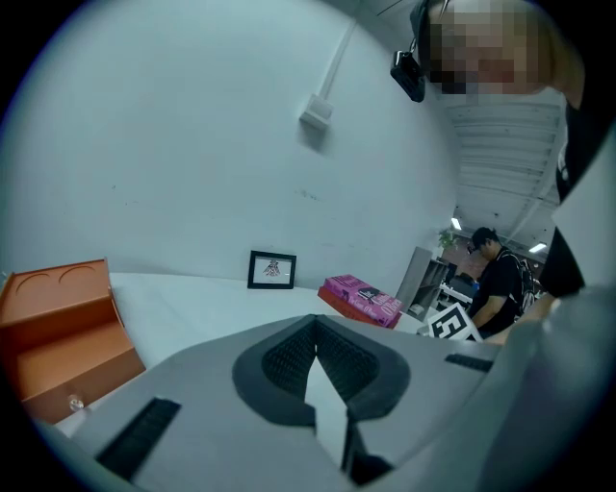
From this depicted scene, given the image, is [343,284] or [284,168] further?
[343,284]

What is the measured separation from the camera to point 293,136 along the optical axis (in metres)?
0.38

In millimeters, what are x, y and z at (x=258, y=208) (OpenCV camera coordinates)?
(-150, -107, 403)

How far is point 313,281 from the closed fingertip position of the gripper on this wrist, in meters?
0.47

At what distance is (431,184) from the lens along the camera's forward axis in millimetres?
857

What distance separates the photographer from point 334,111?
1.326 feet

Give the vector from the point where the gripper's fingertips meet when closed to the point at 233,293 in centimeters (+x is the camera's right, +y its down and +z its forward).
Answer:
(-22.1, 8.3, 25.6)

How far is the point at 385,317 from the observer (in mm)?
339

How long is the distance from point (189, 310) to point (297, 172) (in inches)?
18.46

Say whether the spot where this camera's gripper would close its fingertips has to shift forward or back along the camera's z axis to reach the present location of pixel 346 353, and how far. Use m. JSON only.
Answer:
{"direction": "back", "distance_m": 0.044}

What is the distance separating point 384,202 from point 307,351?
72.1 cm

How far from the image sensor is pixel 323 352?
8.8cm

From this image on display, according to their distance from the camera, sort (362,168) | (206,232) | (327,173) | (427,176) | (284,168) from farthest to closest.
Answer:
1. (427,176)
2. (362,168)
3. (327,173)
4. (284,168)
5. (206,232)

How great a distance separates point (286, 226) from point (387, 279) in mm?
761

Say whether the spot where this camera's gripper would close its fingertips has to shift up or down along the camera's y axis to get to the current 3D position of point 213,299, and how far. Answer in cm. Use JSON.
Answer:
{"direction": "down", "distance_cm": 8.5}

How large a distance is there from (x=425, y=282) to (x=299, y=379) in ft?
4.63

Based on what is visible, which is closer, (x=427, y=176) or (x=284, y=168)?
(x=284, y=168)

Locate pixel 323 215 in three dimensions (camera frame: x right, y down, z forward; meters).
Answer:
(0.050, -0.103, 0.510)

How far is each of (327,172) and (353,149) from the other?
0.16 meters

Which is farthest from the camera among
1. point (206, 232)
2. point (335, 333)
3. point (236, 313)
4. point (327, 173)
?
point (327, 173)

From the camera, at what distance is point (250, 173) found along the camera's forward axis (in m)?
0.36

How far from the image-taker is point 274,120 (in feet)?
1.12

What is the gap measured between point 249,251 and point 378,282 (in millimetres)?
747

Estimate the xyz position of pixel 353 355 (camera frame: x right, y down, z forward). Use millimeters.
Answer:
(22, 56, 62)

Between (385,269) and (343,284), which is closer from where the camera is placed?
(343,284)

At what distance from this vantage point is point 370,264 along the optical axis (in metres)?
0.72

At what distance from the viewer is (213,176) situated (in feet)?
1.05
